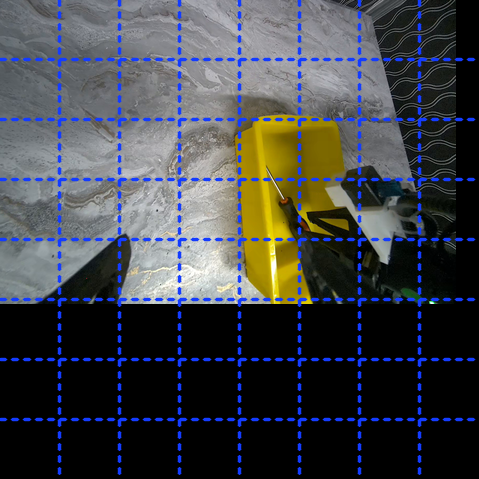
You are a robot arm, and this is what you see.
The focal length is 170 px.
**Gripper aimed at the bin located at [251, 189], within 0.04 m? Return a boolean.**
false

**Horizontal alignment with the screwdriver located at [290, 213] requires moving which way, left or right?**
right

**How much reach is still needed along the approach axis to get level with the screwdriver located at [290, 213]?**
0.162 m

